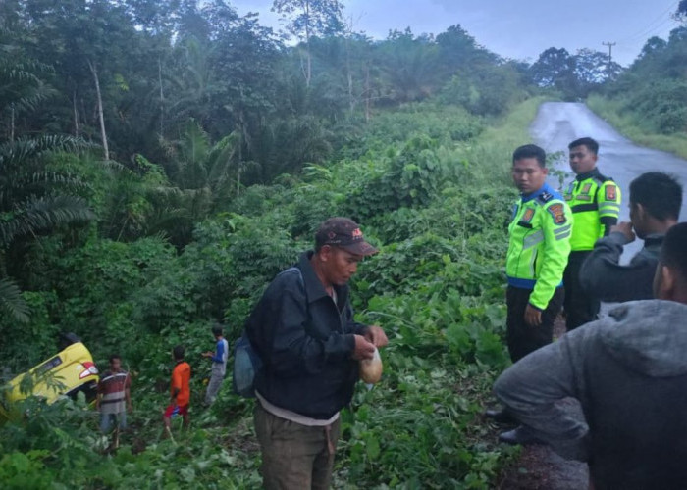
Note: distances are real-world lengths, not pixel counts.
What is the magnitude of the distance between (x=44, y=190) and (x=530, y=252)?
1186 centimetres

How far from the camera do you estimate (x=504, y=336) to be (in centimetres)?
536

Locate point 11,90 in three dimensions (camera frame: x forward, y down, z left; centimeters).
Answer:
(1309, -343, 736)

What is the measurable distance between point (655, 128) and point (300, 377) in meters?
27.5

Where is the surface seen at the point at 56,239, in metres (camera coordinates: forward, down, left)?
(13.48, -0.12, 6.55)

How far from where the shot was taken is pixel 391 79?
39.0 metres

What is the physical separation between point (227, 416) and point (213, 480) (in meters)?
2.48

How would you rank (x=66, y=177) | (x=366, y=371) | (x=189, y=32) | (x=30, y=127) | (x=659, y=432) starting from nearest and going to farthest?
(x=659, y=432), (x=366, y=371), (x=66, y=177), (x=30, y=127), (x=189, y=32)

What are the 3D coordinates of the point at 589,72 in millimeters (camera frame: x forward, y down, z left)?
(58469, -17144, -24332)

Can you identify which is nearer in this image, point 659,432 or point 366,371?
point 659,432

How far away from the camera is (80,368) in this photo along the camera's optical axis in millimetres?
8727

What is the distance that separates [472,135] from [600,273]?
2324 centimetres

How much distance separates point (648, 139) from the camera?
23.9 metres

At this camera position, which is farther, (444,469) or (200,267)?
(200,267)

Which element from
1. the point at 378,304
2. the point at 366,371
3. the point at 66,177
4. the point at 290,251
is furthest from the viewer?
the point at 66,177

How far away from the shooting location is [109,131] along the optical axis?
22.4m

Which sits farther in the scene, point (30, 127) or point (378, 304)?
point (30, 127)

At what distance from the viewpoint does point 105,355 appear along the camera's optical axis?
1059 cm

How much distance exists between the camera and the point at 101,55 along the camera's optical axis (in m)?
19.5

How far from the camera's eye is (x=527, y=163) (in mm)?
3924

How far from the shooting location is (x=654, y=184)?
280cm

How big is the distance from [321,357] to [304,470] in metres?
0.59

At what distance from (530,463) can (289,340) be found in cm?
215
